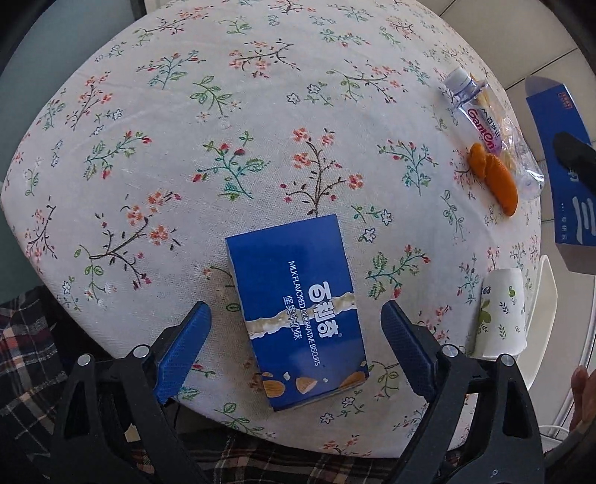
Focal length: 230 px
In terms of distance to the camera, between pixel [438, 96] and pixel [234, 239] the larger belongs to pixel [438, 96].
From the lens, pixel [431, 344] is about 7.2 cm away.
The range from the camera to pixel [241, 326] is 11.6 cm.
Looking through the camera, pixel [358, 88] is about 14.6 cm away.
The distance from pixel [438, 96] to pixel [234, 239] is 24.4 cm.
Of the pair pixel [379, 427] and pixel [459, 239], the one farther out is pixel [459, 239].
